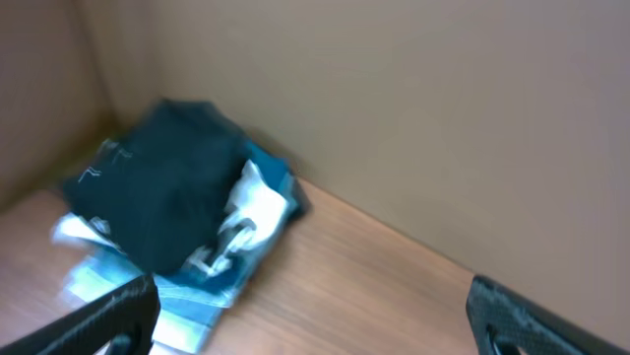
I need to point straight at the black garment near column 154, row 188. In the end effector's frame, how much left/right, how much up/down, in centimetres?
To line the gripper up with the black garment near column 154, row 188 in its own frame, it should move 18.0 cm left and 9.4 cm down.
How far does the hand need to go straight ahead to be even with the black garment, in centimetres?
Depth-wise, along the approach, the black garment lies in front of the fingers by 24.1 cm.
